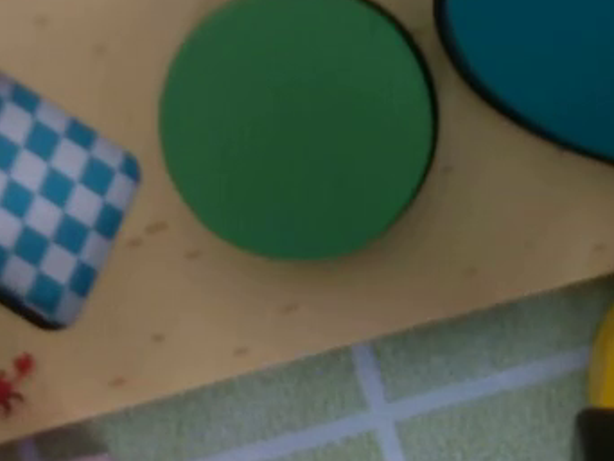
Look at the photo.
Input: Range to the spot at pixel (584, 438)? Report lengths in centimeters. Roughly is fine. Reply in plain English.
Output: From where the picture was taken, the spot at pixel (584, 438) is about 10 centimeters away.
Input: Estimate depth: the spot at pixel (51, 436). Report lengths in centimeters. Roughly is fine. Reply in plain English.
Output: The spot at pixel (51, 436) appears at a camera distance of 16 centimeters.
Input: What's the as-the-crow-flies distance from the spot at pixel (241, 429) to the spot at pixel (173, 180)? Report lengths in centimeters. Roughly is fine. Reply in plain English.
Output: The actual distance between the spot at pixel (241, 429) and the spot at pixel (173, 180) is close to 4 centimeters.
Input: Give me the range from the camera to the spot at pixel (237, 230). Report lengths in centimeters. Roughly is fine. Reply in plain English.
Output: The camera is separated from the spot at pixel (237, 230) by 14 centimeters.
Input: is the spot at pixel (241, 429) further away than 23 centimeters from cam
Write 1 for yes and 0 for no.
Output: 0
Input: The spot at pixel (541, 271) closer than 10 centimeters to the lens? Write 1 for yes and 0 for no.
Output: 0
